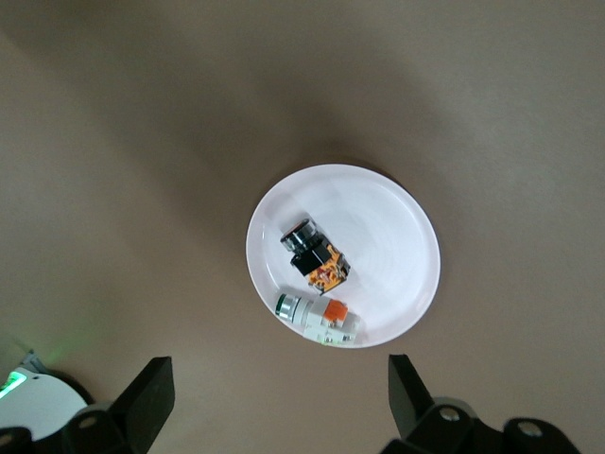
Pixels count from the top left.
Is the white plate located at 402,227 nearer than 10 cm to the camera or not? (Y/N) N
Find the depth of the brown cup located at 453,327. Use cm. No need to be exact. not in this picture
